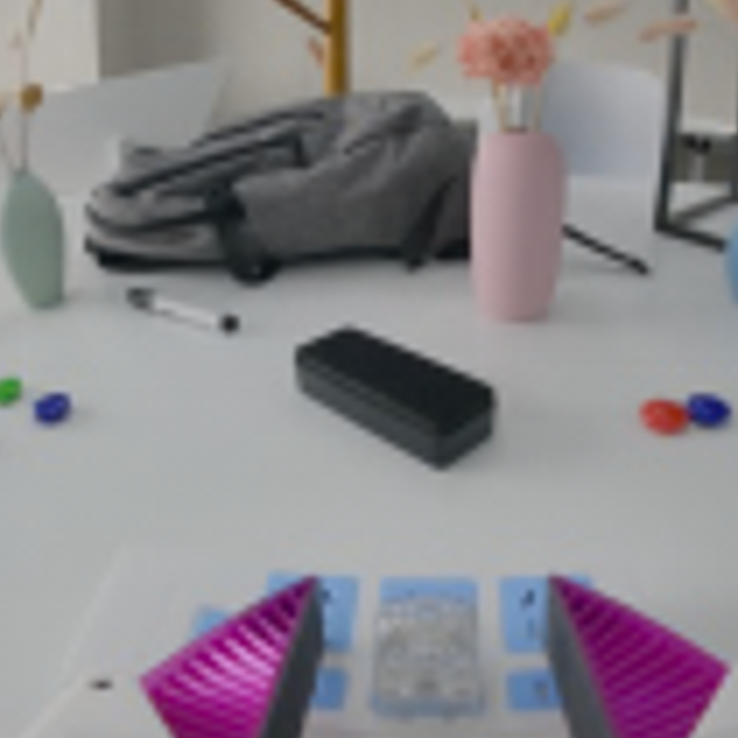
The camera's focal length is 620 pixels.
(1) Looking at this photo, is the spot at pixel (x=24, y=10) farther from the camera than the spot at pixel (x=24, y=685)?
Solution: Yes
(2) Would you say the spot at pixel (x=221, y=52) sits under 4 metres away from the camera?
Solution: Yes
(3) At what distance from the camera does the spot at pixel (x=713, y=607) appear?
Solution: 0.23 metres
(4) what is distance of the spot at pixel (x=277, y=340) to the camera
Solution: 0.50 metres
(5) Estimate the camera's range to the spot at pixel (x=207, y=52).
Solution: 2.46 metres
(6) How far does the camera sit from the spot at pixel (x=418, y=80)?
Solution: 2.46 metres
